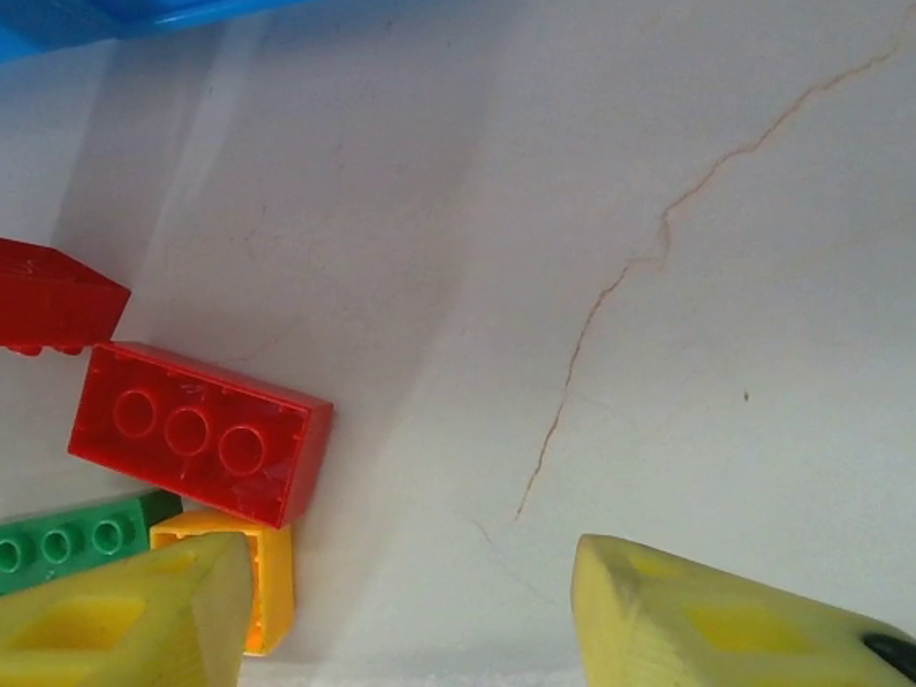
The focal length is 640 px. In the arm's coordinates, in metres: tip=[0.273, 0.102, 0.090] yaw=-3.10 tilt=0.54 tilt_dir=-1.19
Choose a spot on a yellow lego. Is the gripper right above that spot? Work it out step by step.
Yellow lego: pixel (271, 574)
Spot straight below the gripper: (470, 475)
Error right in the picture ≈ -0.050 m
Error up in the picture ≈ -0.025 m
Picture right, in the arm's axes = (cos(yaw), sin(yaw)) = (cos(-3.10), sin(-3.10)) = (-0.999, -0.042)
Picture up, in the arm's axes = (-sin(yaw), cos(yaw)) = (0.042, -0.999)
Move = error right × picture right + error up × picture up = -0.050 × (-0.999, -0.042) + (-0.025) × (0.042, -0.999) = (0.049, 0.027) m
Goal = tip + move = (0.273, 0.102) + (0.049, 0.027) = (0.322, 0.129) m
Distance to move = √(0.049² + 0.027²) = 0.056 m
Lined up (within 0.02 m)? 0.056 ≥ 0.02, so no
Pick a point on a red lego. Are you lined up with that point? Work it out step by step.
Red lego: pixel (198, 432)
Spot straight below the gripper: (470, 475)
Error right in the picture ≈ -0.069 m
Error up in the picture ≈ 0.012 m
Picture right, in the arm's axes = (cos(yaw), sin(yaw)) = (cos(-3.10), sin(-3.10)) = (-0.999, -0.042)
Picture up, in the arm's axes = (-sin(yaw), cos(yaw)) = (0.042, -0.999)
Move = error right × picture right + error up × picture up = -0.069 × (-0.999, -0.042) + 0.012 × (0.042, -0.999) = (0.069, -0.009) m
Goal = tip + move = (0.273, 0.102) + (0.069, -0.009) = (0.342, 0.093) m
Distance to move = √(0.069² + (-0.009)²) = 0.070 m
Lined up (within 0.02 m)? 0.070 ≥ 0.02, so no
